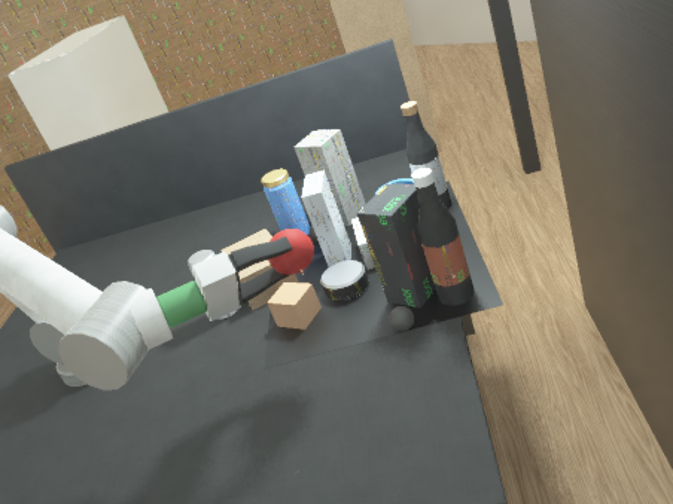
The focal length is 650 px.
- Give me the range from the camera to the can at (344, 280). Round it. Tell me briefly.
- Approximately 117 cm.
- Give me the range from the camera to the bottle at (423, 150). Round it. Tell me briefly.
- Approximately 126 cm.
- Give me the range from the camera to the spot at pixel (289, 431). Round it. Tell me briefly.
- Approximately 95 cm.
